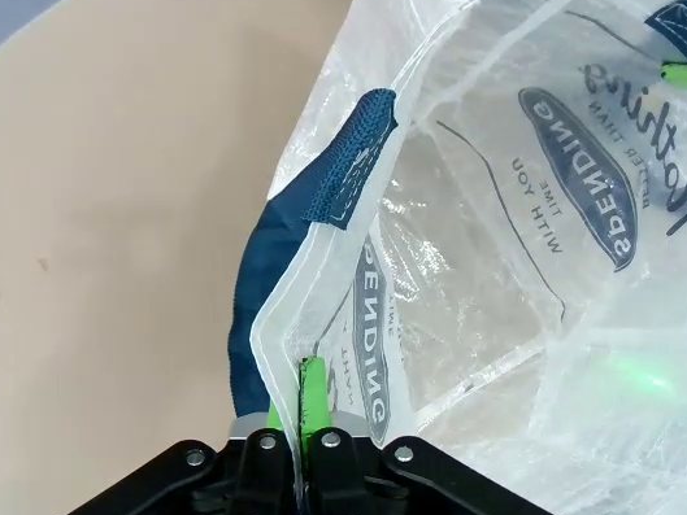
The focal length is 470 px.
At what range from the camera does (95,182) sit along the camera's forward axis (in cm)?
33.5

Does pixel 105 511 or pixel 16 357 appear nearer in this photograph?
pixel 105 511

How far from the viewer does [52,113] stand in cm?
32.0

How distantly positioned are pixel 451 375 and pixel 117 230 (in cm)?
29.4

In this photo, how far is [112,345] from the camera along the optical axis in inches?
13.74

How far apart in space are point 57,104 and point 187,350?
0.23m

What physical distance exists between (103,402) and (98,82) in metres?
0.27

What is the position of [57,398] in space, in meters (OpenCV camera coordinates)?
(-0.244, 0.120, 0.338)

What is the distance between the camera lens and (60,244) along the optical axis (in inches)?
13.03

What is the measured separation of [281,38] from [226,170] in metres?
0.12

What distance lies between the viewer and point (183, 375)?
36.7 cm

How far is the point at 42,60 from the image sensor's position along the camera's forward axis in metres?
0.31

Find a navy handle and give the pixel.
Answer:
[347, 155]

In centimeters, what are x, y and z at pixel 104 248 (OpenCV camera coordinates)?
(-19.0, -0.9, 34.1)

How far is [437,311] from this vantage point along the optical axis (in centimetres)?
37.7

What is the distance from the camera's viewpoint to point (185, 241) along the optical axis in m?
0.36

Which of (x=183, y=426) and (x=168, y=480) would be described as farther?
(x=183, y=426)
